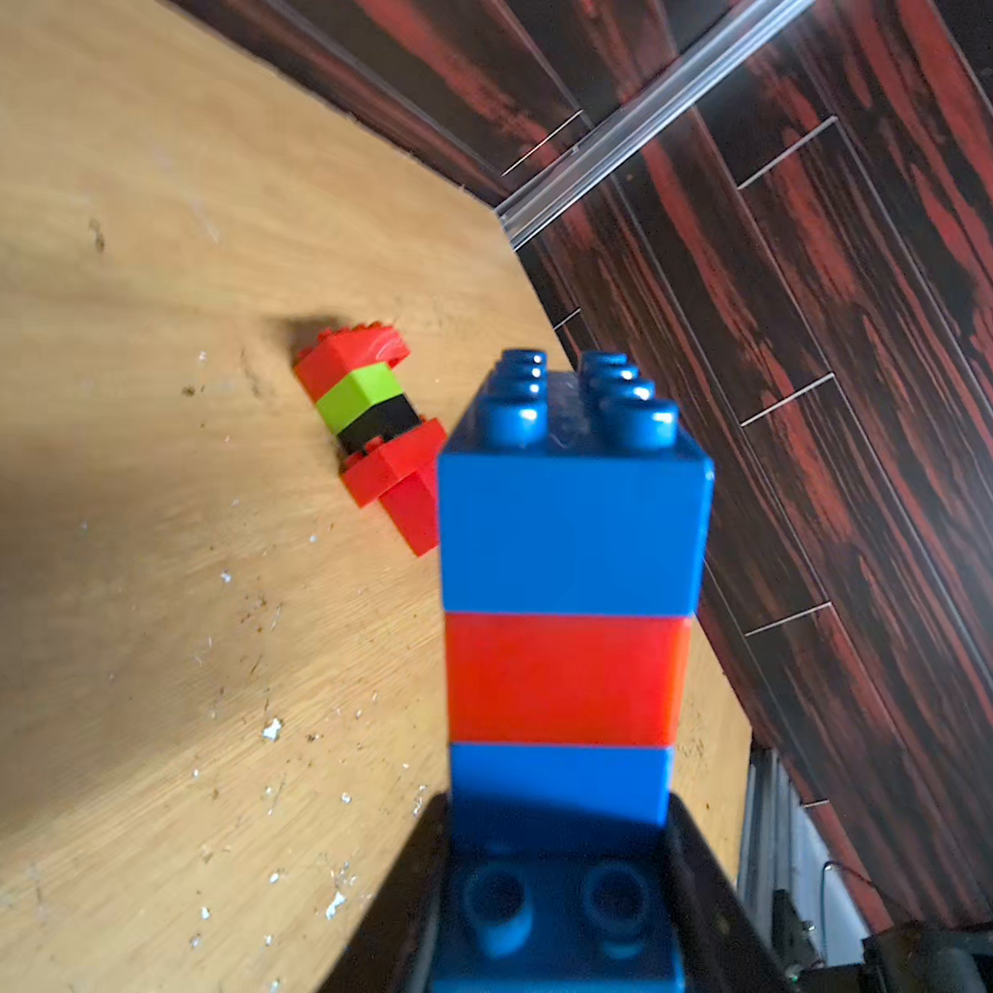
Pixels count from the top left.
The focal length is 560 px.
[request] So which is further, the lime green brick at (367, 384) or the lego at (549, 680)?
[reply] the lime green brick
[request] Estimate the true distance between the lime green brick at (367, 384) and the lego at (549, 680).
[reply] 10.0 inches
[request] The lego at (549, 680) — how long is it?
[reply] 1.3 inches
